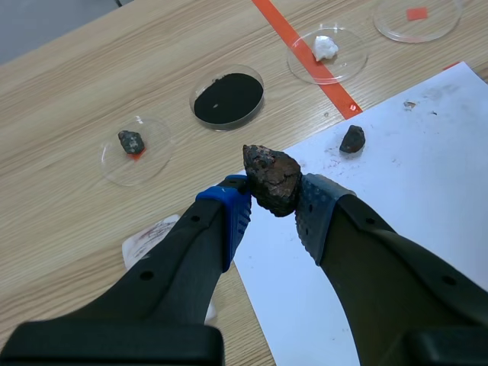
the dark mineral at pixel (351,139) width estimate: 0.8 inches
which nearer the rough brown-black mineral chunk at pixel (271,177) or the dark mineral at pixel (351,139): the rough brown-black mineral chunk
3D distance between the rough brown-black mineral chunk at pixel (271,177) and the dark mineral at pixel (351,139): 7.0 inches
